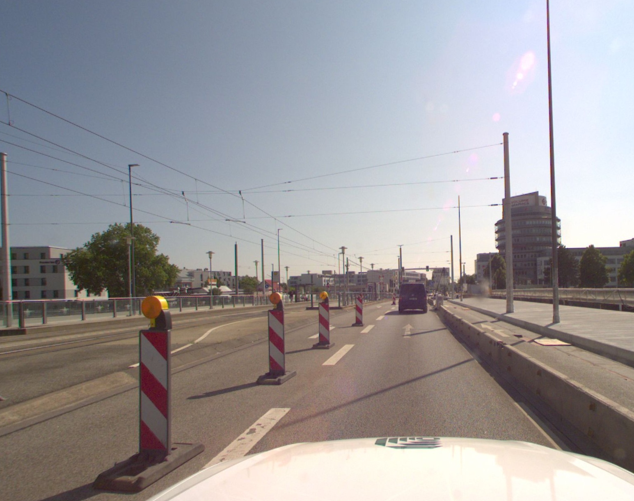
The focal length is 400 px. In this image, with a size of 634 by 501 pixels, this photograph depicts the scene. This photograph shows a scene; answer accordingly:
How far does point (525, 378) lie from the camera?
517 centimetres

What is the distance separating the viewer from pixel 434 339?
1148 centimetres

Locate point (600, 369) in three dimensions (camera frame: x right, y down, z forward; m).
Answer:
(5.12, 2.09, 6.15)

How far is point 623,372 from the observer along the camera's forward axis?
6223mm

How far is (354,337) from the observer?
497 inches

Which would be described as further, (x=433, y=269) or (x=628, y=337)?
(x=433, y=269)

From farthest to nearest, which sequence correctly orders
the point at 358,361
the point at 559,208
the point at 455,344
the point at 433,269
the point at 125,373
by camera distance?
the point at 433,269 → the point at 559,208 → the point at 455,344 → the point at 358,361 → the point at 125,373

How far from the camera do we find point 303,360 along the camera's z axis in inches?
347

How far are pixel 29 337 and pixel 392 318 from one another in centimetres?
1420

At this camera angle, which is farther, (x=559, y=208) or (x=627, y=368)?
(x=559, y=208)

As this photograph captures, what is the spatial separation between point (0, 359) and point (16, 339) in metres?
5.57

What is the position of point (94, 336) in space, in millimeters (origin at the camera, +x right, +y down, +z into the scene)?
(-6712, 2714, 14102)

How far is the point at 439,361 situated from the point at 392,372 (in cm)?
136

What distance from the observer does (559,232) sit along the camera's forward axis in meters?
12.8

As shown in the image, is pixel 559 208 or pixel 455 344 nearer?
pixel 455 344

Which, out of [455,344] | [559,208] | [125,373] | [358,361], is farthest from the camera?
[559,208]

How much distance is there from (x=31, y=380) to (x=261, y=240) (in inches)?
2211

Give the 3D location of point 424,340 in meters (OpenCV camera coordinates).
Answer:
(3.24, 2.61, 11.32)

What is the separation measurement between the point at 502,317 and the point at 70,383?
57.9 feet

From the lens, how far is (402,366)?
754cm

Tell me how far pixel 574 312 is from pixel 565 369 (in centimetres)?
1350

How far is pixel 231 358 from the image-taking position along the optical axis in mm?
9369

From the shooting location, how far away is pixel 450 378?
6220mm
